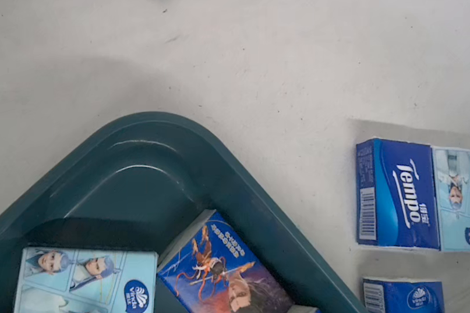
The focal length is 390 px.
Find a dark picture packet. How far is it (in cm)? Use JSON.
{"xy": [222, 297], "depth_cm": 22.7}
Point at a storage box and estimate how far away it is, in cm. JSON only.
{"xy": [138, 171], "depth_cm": 25.6}
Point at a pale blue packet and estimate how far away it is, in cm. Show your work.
Pixel: (83, 297)
Opposite edges: (16, 298), (153, 307)
Apparent span = sqrt((153 - 16)^2 + (307 - 298)^2) = 137 px
True span: about 7.2 cm
Depth = focal length * true span / apparent span = 390 * 7.2 / 137 = 20.5 cm
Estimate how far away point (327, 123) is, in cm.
30.5
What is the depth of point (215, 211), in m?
0.237
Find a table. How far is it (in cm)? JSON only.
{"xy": [271, 56], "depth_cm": 30.3}
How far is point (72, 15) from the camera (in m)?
0.266
